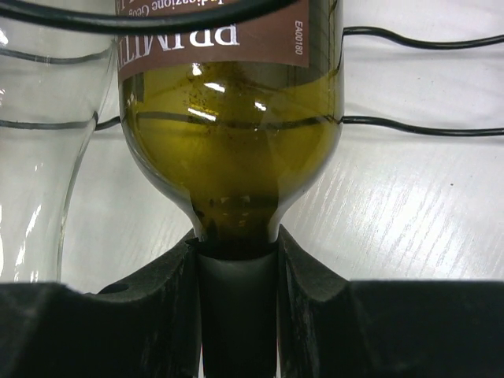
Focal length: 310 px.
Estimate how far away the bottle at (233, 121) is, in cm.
8.5
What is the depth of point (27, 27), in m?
0.17
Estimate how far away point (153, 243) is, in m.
0.16
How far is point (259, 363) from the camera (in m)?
0.10
